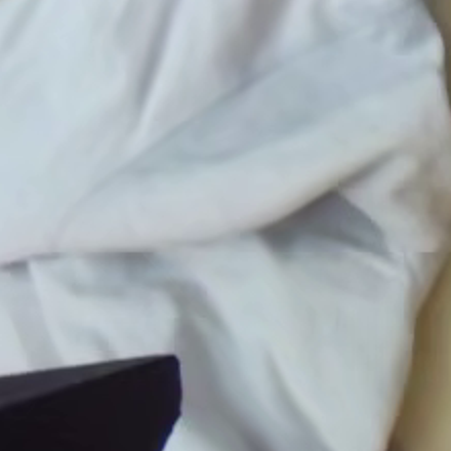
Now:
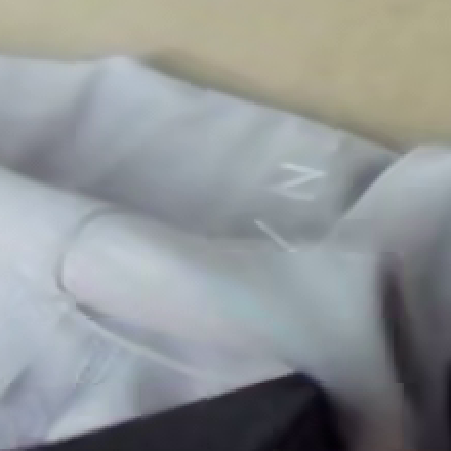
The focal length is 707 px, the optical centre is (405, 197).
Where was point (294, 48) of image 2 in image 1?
out of view
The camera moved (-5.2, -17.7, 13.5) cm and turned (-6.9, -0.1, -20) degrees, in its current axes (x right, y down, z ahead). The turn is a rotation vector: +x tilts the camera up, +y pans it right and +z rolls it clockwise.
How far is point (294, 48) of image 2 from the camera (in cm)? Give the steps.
Match in image 1: out of view, so can't triangulate
Depth ≈ 17.7 cm
